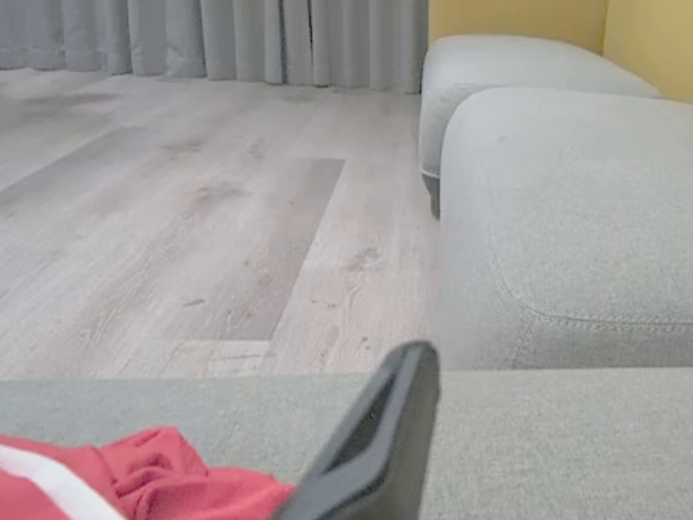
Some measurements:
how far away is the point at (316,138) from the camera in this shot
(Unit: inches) 103.4 inches
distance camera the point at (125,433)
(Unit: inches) 14.4 inches
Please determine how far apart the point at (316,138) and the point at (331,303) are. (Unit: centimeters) 132.0 centimeters
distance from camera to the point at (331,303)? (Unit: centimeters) 139.4 centimeters
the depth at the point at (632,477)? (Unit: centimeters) 28.6 centimeters
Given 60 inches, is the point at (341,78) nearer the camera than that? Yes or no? no
